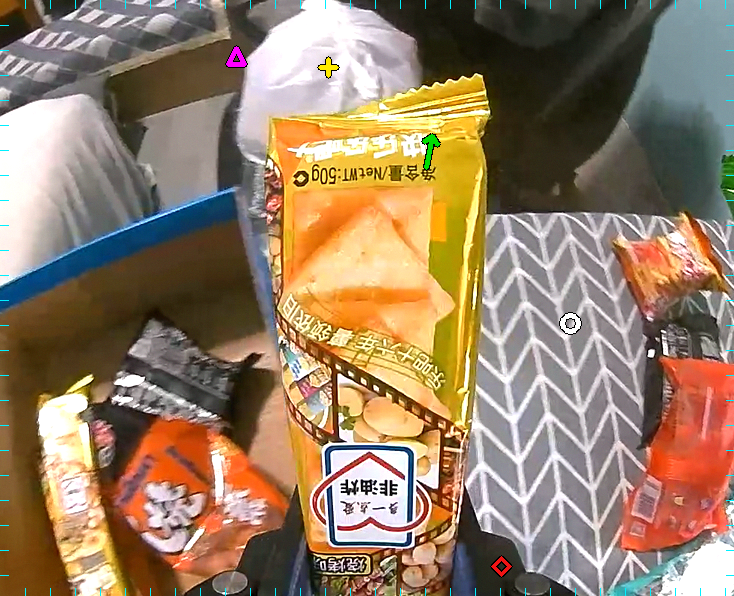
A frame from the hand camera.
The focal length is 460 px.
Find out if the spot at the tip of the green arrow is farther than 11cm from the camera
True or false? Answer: false
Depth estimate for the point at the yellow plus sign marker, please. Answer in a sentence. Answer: The camera is separated from the point at the yellow plus sign marker by 54.7cm.
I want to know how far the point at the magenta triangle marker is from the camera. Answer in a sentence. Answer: Relative to the camera, the point at the magenta triangle marker sits at a depth of 131.3cm.
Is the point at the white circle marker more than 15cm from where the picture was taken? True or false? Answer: true
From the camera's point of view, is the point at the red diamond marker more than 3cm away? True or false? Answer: true
